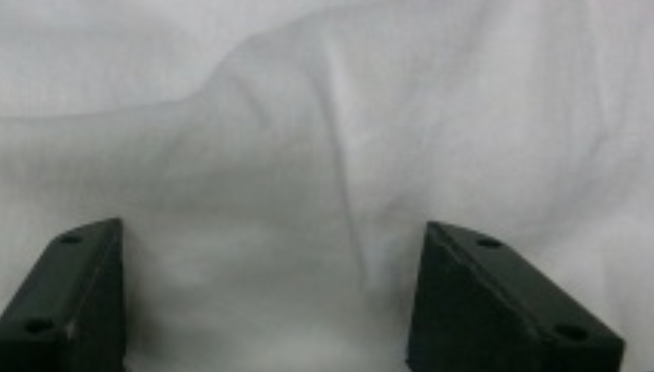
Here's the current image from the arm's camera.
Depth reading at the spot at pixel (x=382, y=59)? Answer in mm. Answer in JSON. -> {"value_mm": 138}
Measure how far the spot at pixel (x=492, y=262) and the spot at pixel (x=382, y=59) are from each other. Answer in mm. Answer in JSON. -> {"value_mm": 59}
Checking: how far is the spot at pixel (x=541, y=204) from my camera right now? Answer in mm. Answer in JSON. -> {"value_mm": 124}
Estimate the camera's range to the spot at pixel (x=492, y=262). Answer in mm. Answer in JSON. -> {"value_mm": 92}
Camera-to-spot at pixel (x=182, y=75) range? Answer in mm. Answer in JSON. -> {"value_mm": 134}
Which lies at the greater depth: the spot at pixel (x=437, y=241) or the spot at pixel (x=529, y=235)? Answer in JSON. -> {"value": "spot at pixel (x=529, y=235)"}
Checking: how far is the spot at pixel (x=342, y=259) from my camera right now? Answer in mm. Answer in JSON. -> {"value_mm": 114}
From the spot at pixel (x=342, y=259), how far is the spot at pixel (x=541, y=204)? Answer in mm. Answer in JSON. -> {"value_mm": 36}
